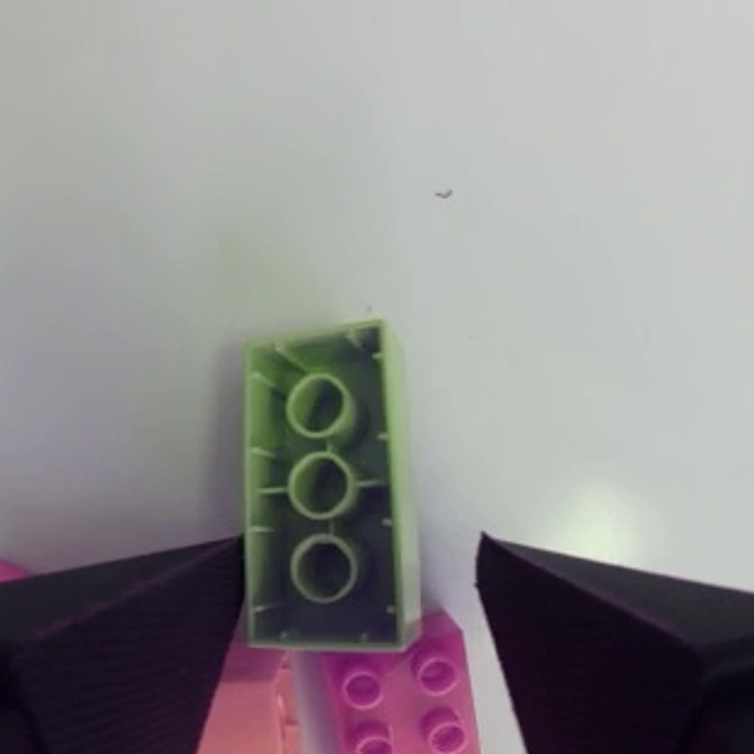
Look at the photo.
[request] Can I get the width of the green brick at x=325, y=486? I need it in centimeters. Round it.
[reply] I'd put it at 3 cm.
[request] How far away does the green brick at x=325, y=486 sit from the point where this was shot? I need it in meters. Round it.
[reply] It's roughly 0.11 m from the lens.
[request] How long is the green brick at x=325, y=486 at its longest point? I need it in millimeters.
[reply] Somewhere around 65 mm.
